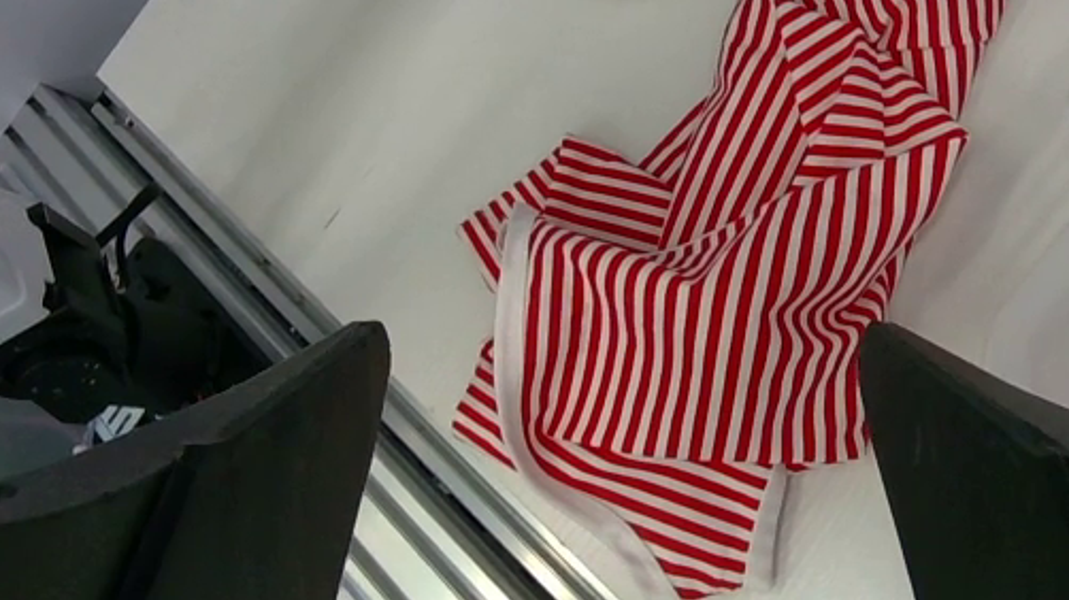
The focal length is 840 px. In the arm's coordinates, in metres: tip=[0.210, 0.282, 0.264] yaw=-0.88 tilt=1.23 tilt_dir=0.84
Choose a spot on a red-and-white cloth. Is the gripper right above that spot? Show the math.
Red-and-white cloth: pixel (691, 294)
Spot straight below the gripper: (831, 444)
Error right in the picture ≈ -0.039 m
Error up in the picture ≈ 0.053 m
Picture right, in the arm's axes = (cos(yaw), sin(yaw)) = (cos(-0.88), sin(-0.88)) = (0.637, -0.771)
Picture up, in the arm's axes = (-sin(yaw), cos(yaw)) = (0.771, 0.637)
Move = error right × picture right + error up × picture up = -0.039 × (0.637, -0.771) + 0.053 × (0.771, 0.637) = (0.016, 0.064) m
Target = tip + move = (0.210, 0.282) + (0.016, 0.064) = (0.226, 0.346) m
Distance to move = √(0.016² + 0.064²) = 0.066 m
Lined up (within 0.02 m)? 0.066 ≥ 0.02, so no
